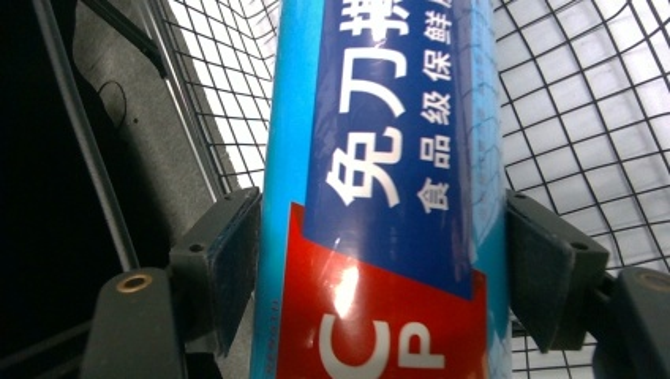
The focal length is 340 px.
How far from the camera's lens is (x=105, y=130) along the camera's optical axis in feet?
3.895

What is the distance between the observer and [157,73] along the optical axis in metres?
1.080

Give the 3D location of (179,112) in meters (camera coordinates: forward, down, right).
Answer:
(1.049, -0.236, -0.479)

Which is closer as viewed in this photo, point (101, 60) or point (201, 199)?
point (201, 199)

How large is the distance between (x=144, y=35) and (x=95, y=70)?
34.0 cm

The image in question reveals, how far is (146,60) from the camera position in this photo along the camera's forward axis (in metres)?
1.097

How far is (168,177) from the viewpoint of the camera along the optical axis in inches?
44.01

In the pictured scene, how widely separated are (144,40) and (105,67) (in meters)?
0.284

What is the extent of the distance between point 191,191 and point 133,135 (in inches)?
13.03

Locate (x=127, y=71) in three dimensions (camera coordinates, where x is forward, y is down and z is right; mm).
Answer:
(1151, -399, -703)

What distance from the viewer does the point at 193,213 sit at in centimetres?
108.5

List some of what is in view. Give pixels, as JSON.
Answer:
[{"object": "long blue box", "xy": [387, 190]}]

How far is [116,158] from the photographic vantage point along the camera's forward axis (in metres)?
1.173

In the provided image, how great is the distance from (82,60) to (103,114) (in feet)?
0.695

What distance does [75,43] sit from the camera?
1.179 metres

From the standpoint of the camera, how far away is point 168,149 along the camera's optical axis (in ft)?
3.610
